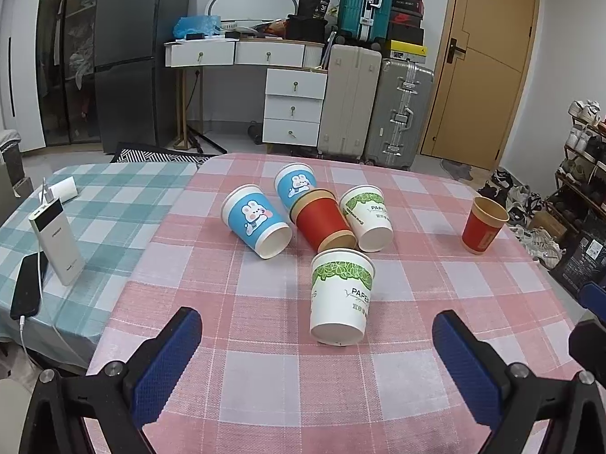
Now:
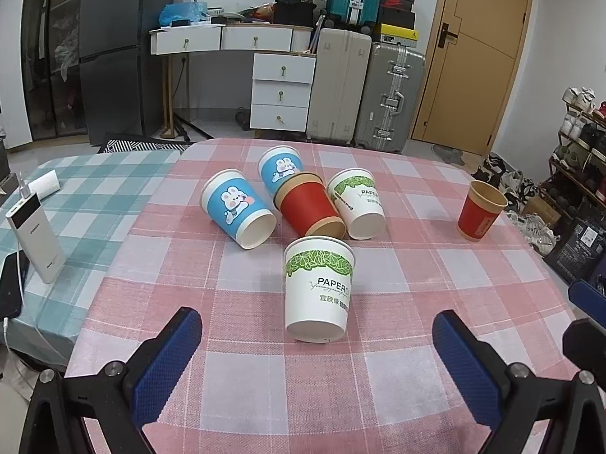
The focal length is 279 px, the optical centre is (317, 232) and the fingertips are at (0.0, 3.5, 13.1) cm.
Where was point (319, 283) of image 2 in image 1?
[340, 291]
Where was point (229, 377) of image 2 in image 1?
[246, 373]
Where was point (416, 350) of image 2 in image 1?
[419, 352]
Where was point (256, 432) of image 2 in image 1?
[270, 423]
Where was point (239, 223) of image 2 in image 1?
[258, 235]
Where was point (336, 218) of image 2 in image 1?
[347, 232]
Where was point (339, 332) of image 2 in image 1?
[359, 335]
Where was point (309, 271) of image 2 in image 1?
[330, 280]
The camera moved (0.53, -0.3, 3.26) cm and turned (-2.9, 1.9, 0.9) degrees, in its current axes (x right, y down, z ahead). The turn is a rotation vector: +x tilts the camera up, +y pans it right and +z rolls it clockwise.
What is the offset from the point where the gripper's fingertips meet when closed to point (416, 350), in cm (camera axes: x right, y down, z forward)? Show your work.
Match in image 1: (419, 352)
Lens distortion: too large to triangulate
Depth by eye ≈ 29.7 cm
Right of the camera ≈ 12.0 cm
Down from the camera ≈ 14.1 cm
From the fingertips = (right, down, depth) - fingertips = (12.0, 14.1, 29.7) - (0.0, 3.5, 13.1) = (12.0, 10.6, 16.6) cm
Between the fingers? no
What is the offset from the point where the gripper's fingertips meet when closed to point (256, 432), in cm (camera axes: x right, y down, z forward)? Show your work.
Match in image 1: (270, 423)
Lens distortion: too large to triangulate
Depth by eye ≈ 20.4 cm
Right of the camera ≈ -5.6 cm
Down from the camera ≈ 18.5 cm
From the fingertips = (right, down, depth) - fingertips = (-5.6, 18.5, 20.4) - (0.0, 3.5, 13.1) = (-5.6, 15.0, 7.3) cm
Between the fingers? no
